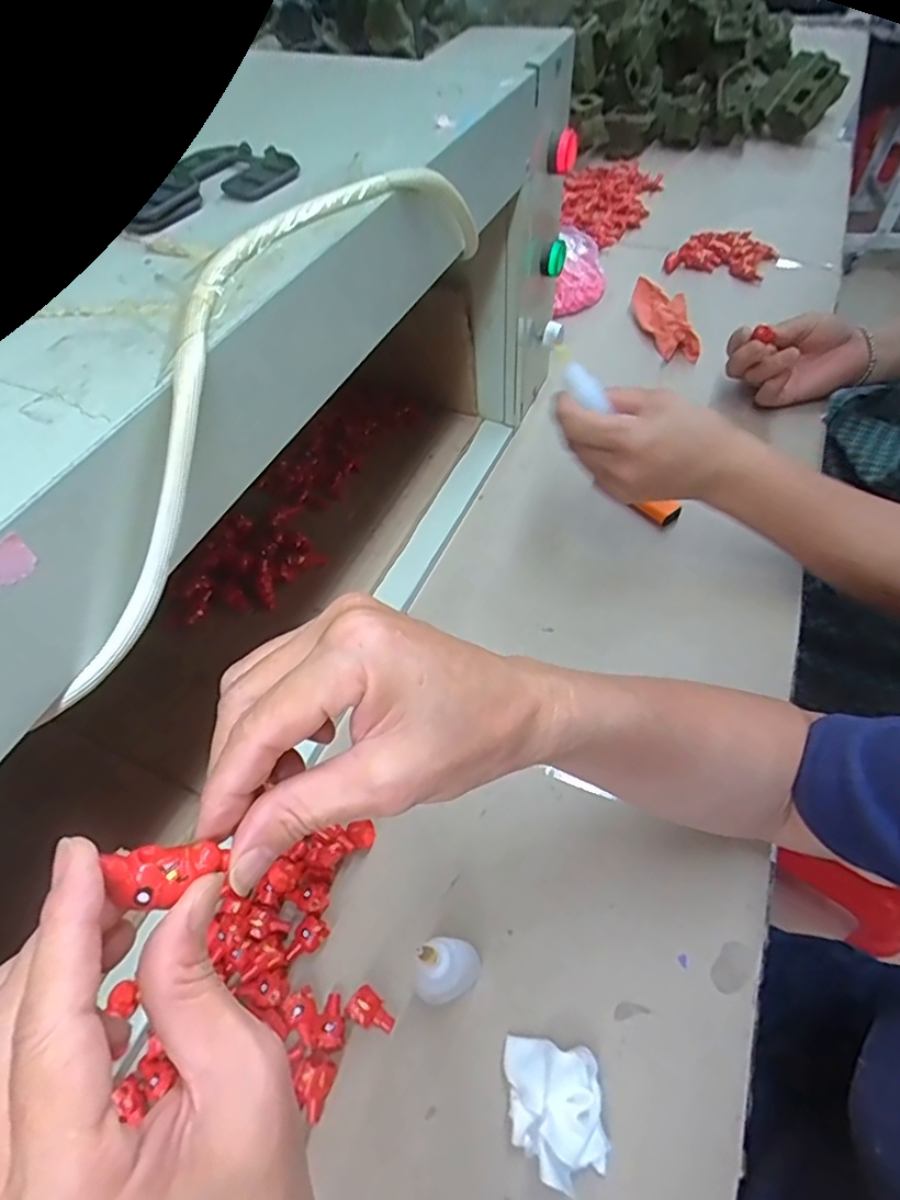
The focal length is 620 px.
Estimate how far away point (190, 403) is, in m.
0.25
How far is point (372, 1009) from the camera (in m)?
0.33
